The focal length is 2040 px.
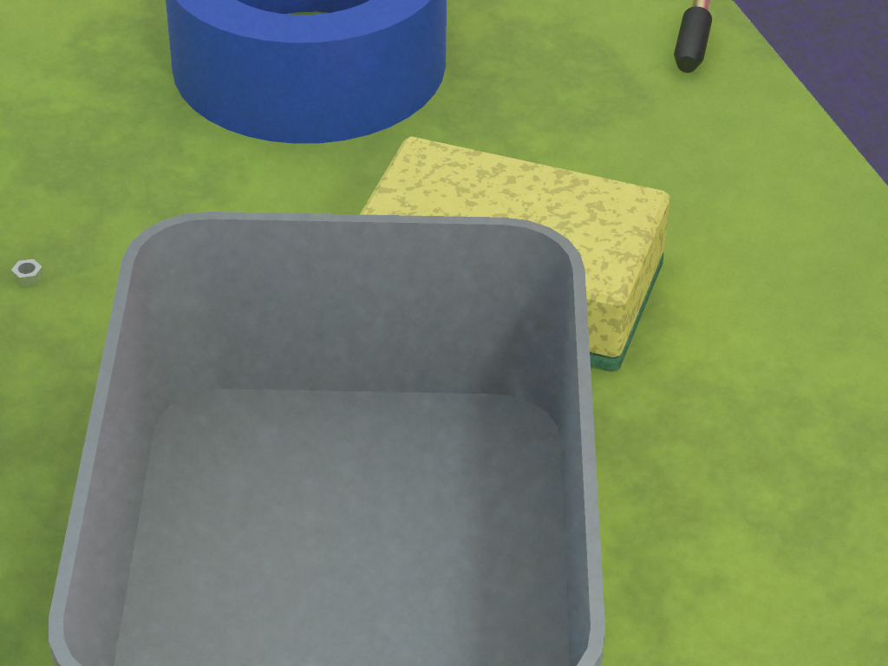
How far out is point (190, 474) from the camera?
26.49 inches

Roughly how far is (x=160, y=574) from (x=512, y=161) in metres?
0.21

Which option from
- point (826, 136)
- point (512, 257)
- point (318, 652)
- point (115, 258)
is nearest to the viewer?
point (318, 652)

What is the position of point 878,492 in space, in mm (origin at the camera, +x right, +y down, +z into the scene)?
(144, 53, 675)

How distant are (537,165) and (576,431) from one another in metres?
0.17

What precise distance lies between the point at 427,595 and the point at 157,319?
12.8cm

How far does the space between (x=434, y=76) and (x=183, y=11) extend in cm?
10.6

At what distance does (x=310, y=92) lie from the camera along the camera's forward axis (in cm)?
79.7

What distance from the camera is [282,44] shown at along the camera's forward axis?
0.78 metres

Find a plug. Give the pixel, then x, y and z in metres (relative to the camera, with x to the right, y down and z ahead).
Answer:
(693, 35), at (0.104, -0.124, 0.851)

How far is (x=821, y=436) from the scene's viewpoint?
0.69 metres

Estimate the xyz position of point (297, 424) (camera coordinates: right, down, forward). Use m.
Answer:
(-0.050, 0.031, 0.691)

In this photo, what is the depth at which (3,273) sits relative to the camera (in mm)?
752

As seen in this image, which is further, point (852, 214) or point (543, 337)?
point (852, 214)

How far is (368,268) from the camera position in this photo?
2.185ft

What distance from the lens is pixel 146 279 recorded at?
2.143ft

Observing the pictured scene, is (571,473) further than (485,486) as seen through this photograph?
No

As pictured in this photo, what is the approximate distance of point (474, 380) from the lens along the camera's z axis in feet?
2.29
